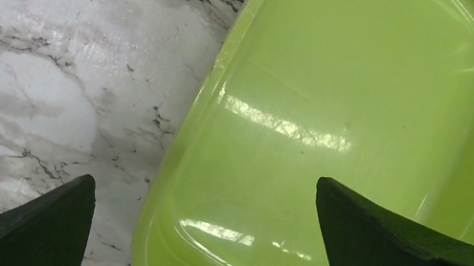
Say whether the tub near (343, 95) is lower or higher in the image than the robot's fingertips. higher
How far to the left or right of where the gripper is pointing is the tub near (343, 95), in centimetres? right: 11
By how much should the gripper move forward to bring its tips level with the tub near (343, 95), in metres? 0.15
